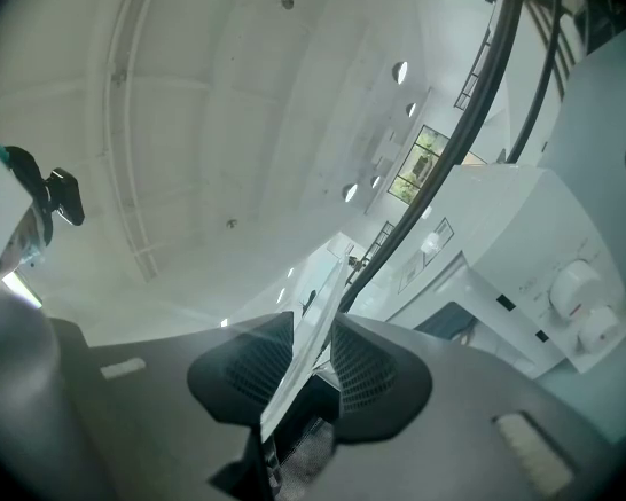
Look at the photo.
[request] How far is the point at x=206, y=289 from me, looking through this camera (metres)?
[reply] about 2.804 metres
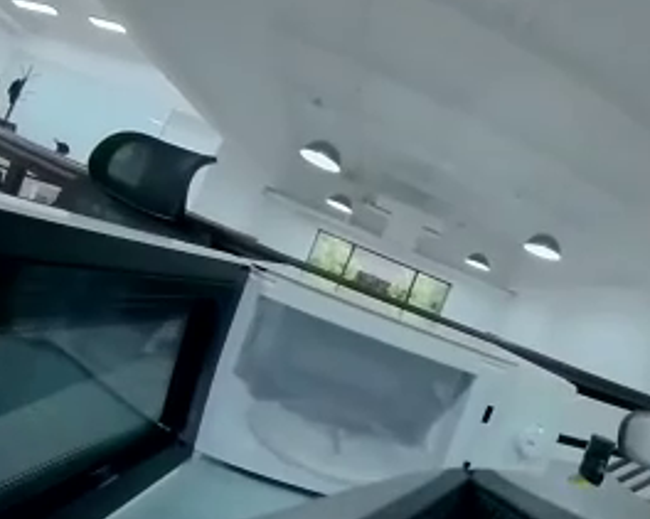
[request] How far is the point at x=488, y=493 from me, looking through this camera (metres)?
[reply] about 0.082 metres
